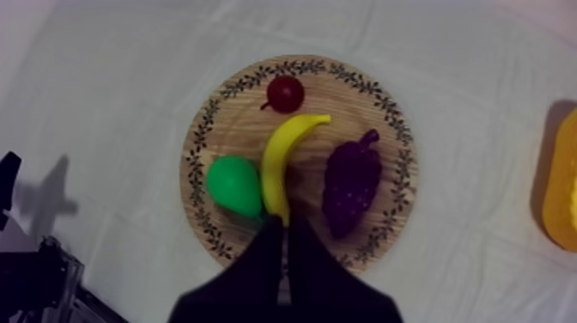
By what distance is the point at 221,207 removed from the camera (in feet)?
1.37

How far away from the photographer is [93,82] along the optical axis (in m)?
0.49

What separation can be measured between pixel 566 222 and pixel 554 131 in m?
0.17

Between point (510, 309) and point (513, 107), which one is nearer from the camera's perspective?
point (510, 309)

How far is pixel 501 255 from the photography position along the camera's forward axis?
14.74 inches

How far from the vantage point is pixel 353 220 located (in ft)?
1.21

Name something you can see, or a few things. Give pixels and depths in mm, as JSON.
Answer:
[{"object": "board", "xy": [387, 129], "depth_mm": 412}, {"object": "banana", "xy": [279, 163], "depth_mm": 393}]

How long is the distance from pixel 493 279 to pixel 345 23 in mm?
417

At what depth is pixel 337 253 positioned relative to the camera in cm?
39.0

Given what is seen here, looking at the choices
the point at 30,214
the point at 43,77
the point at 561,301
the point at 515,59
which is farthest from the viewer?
the point at 43,77

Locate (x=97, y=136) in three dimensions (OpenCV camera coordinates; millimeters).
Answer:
(-325, -43, 469)

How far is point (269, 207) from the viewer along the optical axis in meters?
0.39

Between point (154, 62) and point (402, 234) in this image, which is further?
point (154, 62)

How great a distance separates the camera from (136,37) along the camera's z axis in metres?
0.50

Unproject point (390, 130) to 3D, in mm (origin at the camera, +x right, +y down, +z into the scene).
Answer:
(116, -41, 411)

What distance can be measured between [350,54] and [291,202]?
0.22m

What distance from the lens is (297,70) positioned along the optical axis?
0.44 m

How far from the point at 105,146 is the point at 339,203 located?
370mm
